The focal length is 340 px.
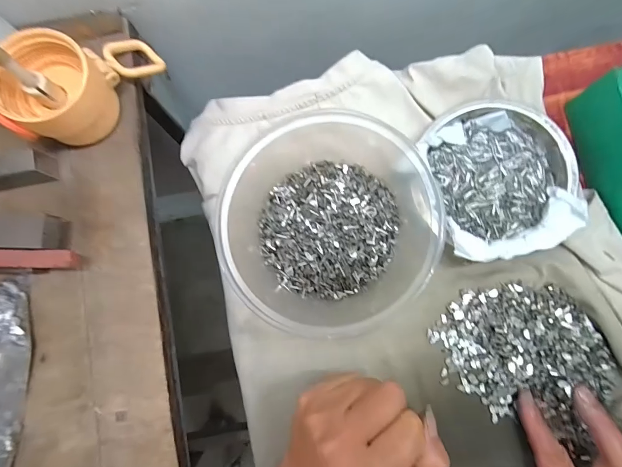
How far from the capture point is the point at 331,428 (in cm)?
18.6

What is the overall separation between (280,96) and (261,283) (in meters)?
0.160

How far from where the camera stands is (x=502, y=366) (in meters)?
0.257

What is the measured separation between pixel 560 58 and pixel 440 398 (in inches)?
12.30

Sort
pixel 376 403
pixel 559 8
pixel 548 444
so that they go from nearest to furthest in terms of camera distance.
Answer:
pixel 376 403, pixel 548 444, pixel 559 8

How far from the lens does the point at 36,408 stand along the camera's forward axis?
9.85 inches

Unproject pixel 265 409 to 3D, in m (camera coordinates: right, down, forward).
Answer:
(-0.036, 0.139, 0.270)

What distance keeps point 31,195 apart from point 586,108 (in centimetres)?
44.3

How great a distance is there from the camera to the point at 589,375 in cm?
24.7

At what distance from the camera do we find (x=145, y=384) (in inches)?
9.73

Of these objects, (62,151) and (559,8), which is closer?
(62,151)

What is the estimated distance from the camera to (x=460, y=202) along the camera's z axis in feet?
0.915

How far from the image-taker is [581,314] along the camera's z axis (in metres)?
0.257

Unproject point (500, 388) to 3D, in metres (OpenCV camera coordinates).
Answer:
(0.146, 0.120, 0.255)

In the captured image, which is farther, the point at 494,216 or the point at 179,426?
the point at 494,216

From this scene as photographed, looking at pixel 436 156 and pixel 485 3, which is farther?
pixel 485 3

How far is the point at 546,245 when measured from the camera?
0.243 metres

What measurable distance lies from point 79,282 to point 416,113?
0.987 ft

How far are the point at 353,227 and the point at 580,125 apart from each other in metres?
0.215

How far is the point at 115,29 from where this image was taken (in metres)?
0.286

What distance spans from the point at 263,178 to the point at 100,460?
228 millimetres

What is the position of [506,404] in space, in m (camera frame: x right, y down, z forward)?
(0.150, 0.132, 0.254)

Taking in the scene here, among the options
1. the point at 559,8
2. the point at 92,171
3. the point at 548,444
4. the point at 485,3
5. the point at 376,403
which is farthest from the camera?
the point at 485,3
